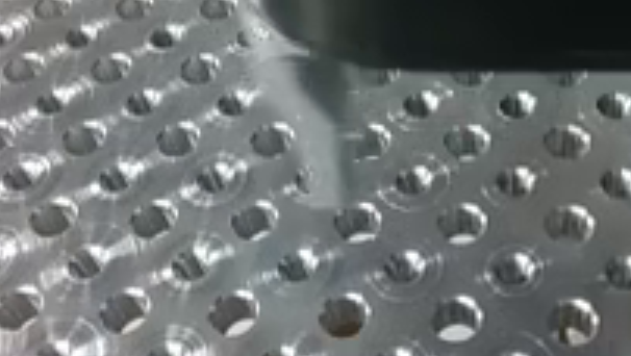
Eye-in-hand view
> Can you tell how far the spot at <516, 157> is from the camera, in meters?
0.185 meters
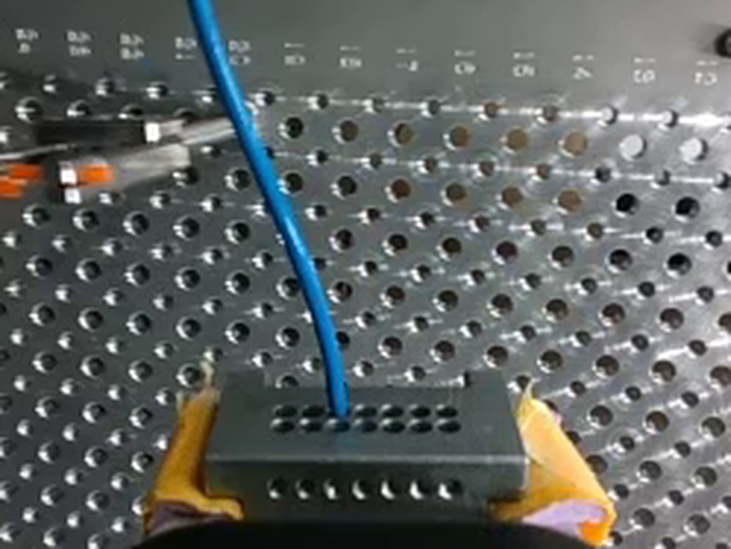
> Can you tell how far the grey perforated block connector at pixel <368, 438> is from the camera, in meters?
0.114 meters
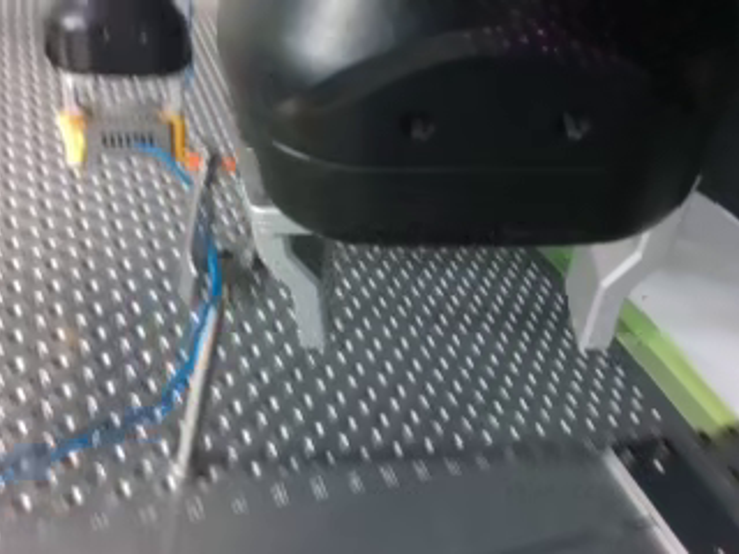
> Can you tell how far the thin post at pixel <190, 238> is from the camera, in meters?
0.257 meters
